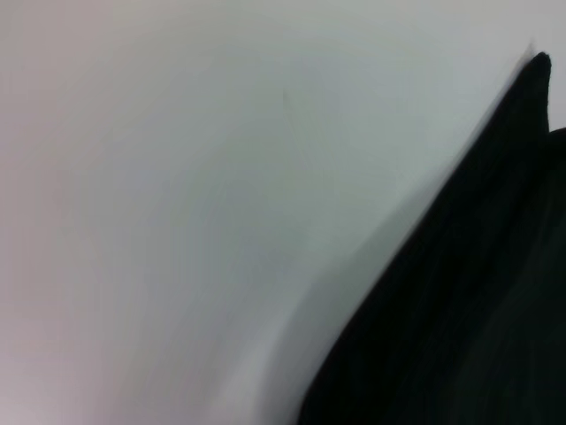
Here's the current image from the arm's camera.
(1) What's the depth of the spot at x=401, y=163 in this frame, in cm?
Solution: Close to 19.7 centimetres.
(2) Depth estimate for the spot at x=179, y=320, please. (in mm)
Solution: Close to 132 millimetres.
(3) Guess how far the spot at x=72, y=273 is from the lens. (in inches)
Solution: That's 4.3 inches.
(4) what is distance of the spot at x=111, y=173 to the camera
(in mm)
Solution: Looks like 112 millimetres.
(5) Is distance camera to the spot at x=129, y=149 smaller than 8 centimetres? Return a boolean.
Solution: False
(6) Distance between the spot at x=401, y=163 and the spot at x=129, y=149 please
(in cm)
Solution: I'd say 11.2 centimetres.
